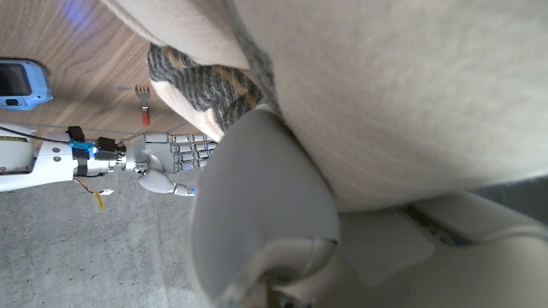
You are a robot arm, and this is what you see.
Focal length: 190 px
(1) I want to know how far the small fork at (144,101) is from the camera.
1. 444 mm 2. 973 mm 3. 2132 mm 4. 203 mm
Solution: 1
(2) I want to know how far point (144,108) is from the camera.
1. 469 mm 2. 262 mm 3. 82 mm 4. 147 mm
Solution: 1
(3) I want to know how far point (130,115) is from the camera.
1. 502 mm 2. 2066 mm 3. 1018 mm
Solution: 1
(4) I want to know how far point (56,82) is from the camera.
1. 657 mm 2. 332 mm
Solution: 2
